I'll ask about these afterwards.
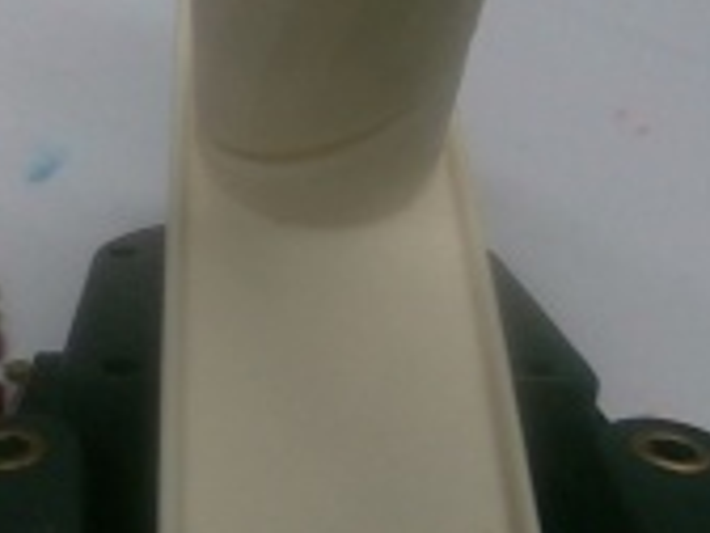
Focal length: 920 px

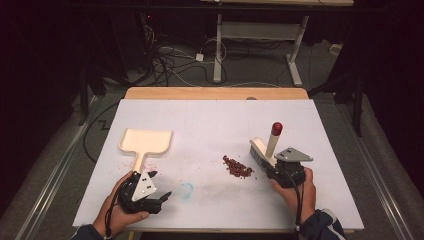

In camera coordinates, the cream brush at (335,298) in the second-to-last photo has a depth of 3.5 in.
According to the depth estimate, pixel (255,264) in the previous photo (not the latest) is 3.5 in from the camera.
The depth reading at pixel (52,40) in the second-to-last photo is 8.3 in.
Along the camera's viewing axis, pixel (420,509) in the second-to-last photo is 2.9 in out.
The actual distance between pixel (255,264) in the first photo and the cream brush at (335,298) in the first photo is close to 0.3 in.
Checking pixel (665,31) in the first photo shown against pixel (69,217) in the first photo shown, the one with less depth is pixel (69,217) in the first photo shown.
